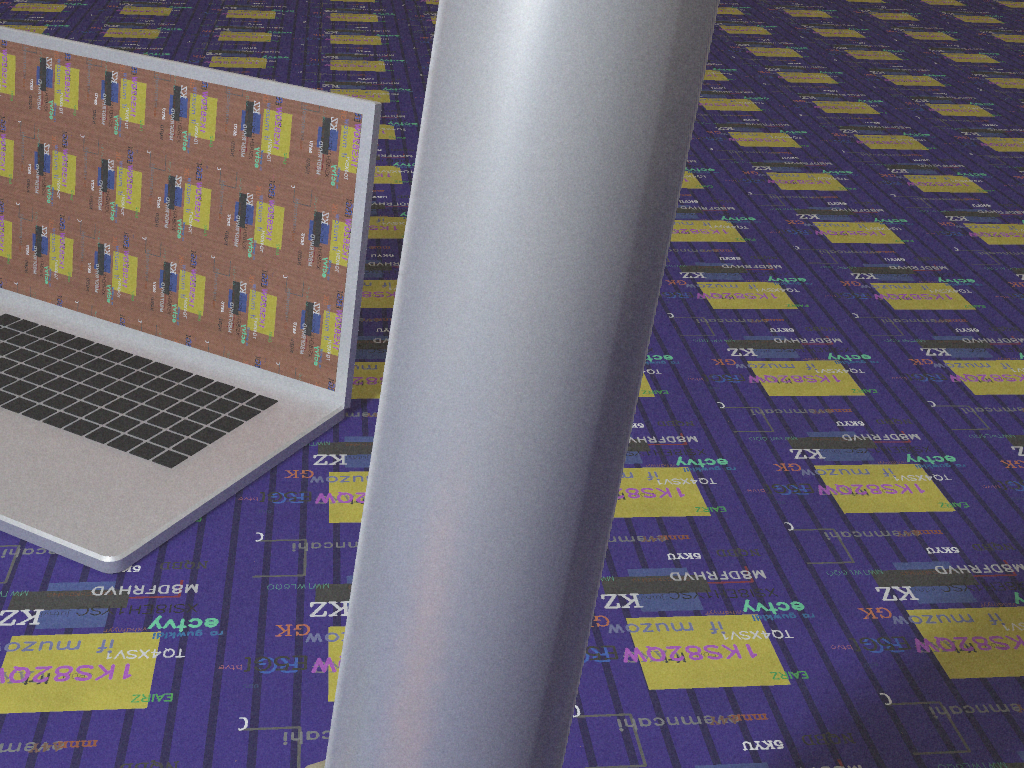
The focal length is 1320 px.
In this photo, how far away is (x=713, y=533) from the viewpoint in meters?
0.830

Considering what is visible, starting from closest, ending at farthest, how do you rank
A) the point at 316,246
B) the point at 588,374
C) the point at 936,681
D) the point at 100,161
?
the point at 588,374, the point at 936,681, the point at 316,246, the point at 100,161

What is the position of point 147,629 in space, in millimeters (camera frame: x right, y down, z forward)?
(-197, 133, 713)

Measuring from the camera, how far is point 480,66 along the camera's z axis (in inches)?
11.93

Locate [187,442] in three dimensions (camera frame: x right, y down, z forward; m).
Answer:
(-0.214, 0.039, 0.869)

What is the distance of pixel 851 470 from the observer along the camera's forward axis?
91.2cm

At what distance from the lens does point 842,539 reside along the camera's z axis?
0.832m

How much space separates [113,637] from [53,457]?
184mm

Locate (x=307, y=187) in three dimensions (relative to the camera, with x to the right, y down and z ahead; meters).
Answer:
(-0.140, -0.134, 0.903)

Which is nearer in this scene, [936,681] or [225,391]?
[936,681]

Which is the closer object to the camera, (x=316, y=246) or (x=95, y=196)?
(x=316, y=246)

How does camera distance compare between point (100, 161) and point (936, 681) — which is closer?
point (936, 681)

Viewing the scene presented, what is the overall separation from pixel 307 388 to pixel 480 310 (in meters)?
0.642

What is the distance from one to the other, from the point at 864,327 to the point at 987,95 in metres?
0.961

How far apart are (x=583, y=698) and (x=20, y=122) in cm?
64.1

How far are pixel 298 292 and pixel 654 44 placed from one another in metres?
0.652

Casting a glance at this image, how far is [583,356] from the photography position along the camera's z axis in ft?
1.046

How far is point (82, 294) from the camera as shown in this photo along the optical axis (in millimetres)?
1019

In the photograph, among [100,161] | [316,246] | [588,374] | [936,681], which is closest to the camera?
[588,374]

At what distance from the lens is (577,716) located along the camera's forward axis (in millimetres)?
669

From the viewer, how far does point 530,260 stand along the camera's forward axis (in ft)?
1.013

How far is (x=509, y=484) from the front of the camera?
324 millimetres

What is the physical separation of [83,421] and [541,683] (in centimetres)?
61.9
